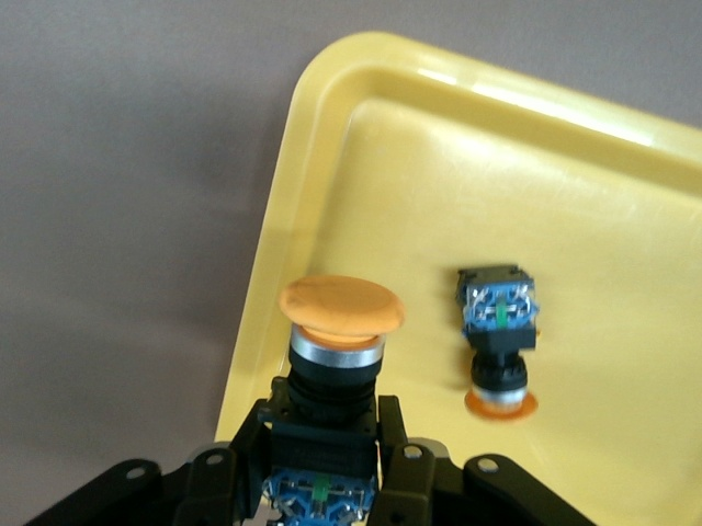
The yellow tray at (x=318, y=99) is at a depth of 18.4 cm.
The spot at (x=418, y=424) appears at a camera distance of 26.2 cm.
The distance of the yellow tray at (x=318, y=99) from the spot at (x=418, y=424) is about 19.6 cm.
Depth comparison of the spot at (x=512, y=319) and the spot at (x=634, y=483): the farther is the spot at (x=634, y=483).
